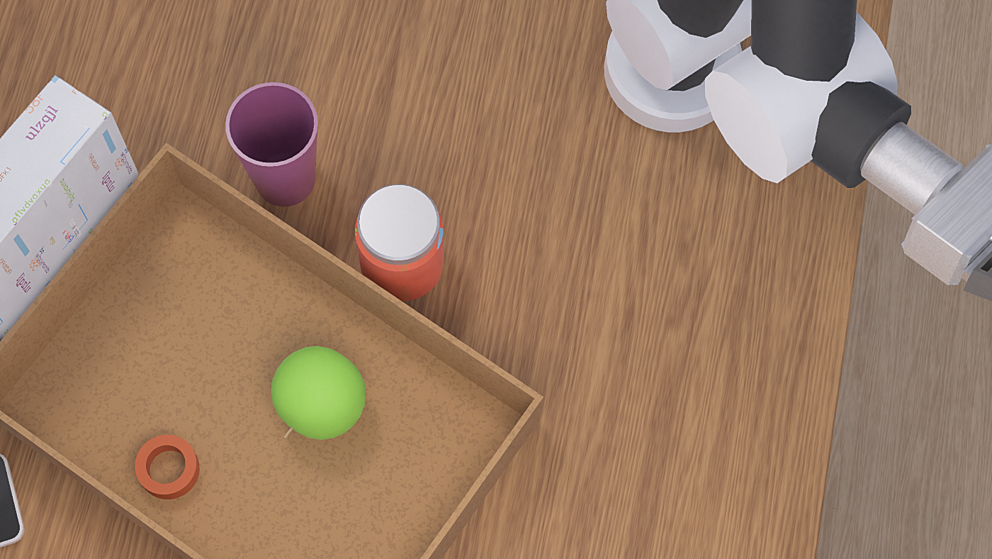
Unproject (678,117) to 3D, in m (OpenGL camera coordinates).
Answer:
(0.159, 0.141, -1.490)

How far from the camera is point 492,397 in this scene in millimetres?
1434

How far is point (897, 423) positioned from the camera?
84.62 inches

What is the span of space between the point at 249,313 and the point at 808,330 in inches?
18.73

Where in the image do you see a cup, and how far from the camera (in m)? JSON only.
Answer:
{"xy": [275, 137], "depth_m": 1.477}

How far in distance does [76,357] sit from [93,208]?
137mm

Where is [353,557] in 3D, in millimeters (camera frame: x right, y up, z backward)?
(-115, -224, -1387)

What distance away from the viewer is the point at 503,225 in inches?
58.59

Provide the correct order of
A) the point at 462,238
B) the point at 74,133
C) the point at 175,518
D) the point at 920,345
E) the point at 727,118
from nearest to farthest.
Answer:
the point at 727,118 < the point at 74,133 < the point at 175,518 < the point at 462,238 < the point at 920,345

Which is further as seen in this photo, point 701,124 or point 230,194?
point 701,124

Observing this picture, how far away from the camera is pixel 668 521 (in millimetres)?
1405

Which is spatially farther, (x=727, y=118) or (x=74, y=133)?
(x=74, y=133)

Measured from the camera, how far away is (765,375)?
4.751 ft

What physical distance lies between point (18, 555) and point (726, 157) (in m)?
0.688

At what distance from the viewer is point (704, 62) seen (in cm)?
141.7

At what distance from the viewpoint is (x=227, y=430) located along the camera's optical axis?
1.419 meters

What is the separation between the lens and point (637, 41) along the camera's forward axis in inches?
56.09

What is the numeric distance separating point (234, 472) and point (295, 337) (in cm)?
12.5
